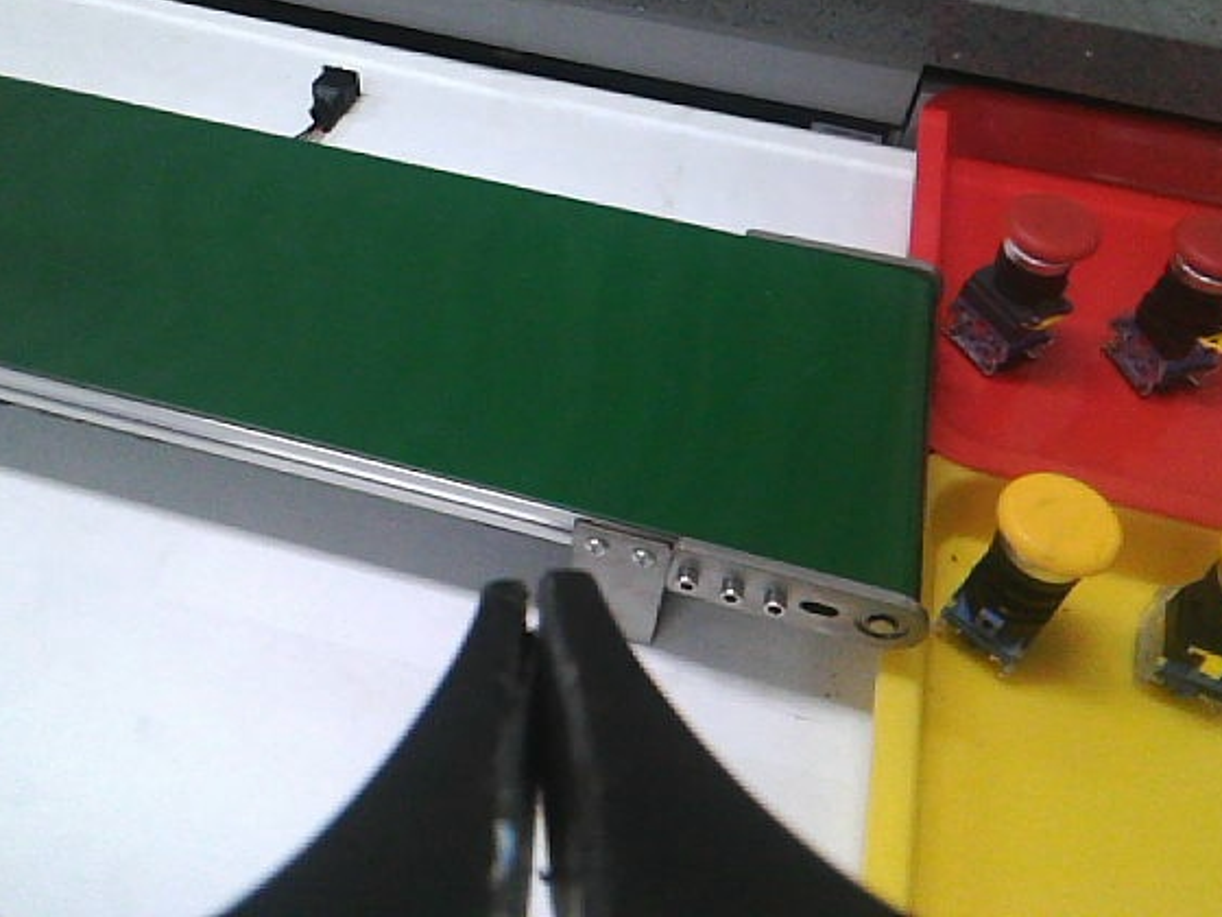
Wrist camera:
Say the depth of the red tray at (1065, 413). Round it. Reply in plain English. Estimated at 0.47m.
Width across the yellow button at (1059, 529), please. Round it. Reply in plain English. Around 0.04m, I'd say.
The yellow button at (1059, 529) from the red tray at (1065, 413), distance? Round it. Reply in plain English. Best guess: 0.14m.
